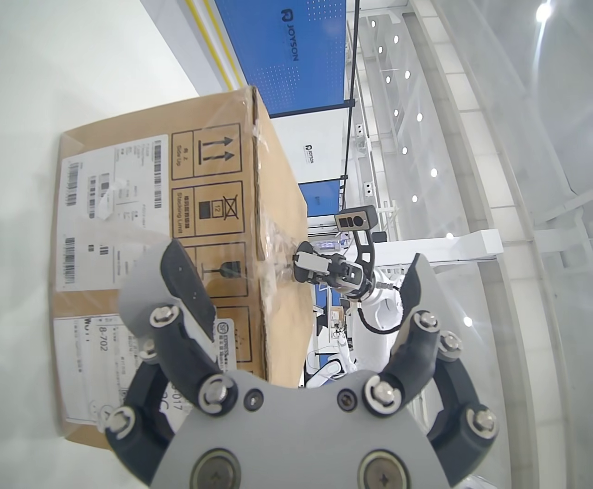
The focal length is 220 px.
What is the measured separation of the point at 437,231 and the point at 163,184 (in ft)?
29.55

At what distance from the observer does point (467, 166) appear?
710.9cm

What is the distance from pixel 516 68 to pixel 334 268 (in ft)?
30.22

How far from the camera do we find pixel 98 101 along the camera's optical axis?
193 mm

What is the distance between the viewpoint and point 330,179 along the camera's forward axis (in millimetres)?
3703

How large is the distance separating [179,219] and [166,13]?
1763mm

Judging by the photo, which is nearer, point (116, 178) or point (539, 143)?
point (116, 178)

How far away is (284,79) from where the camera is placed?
205.0cm

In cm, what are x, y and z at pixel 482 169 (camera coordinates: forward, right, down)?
(651.2, 552.7, -231.9)

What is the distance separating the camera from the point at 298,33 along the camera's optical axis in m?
1.67

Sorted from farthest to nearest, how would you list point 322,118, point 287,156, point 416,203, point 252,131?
point 416,203 → point 287,156 → point 322,118 → point 252,131

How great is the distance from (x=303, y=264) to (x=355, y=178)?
818.2cm

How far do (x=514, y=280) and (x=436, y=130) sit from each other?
5.62 m

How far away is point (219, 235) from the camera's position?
0.13 m

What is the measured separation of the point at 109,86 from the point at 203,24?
2.00 meters

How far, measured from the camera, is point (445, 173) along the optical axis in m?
7.72

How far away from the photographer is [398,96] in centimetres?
808.4

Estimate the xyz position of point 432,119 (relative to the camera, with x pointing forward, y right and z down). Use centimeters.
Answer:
(779.9, 470.4, -455.4)

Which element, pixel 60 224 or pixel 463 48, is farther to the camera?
pixel 463 48

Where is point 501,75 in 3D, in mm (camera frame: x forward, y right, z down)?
(5905, 5916, -5054)

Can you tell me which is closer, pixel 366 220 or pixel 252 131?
pixel 252 131

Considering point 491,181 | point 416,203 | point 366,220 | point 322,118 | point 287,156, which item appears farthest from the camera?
point 416,203

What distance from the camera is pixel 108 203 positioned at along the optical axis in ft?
0.48
